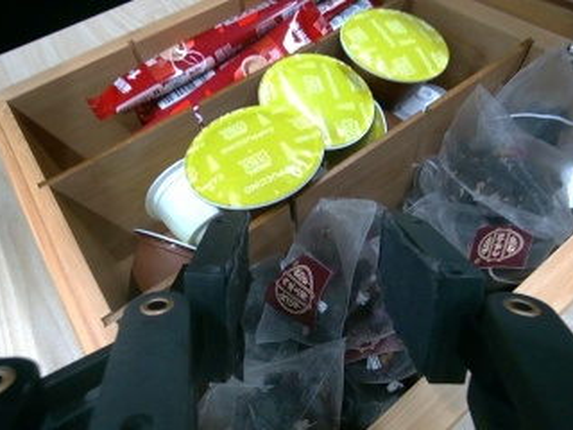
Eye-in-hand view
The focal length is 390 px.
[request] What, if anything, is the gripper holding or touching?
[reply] The gripper does not appear to be holding anything, although a mesh tea bag lies between its fingers.
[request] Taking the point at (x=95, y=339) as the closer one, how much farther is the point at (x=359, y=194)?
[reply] 5.8 cm
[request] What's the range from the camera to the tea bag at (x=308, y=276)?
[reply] 11.8 cm
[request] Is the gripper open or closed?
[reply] The gripper is open.
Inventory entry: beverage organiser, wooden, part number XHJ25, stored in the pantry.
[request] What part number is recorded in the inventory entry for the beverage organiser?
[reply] XHJ25
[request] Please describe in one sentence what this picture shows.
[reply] The picture shows a black two-fingered gripper above a divided wooden box containing mesh tea bags with dark red tags, capsules with bright green lids, and red sachets.
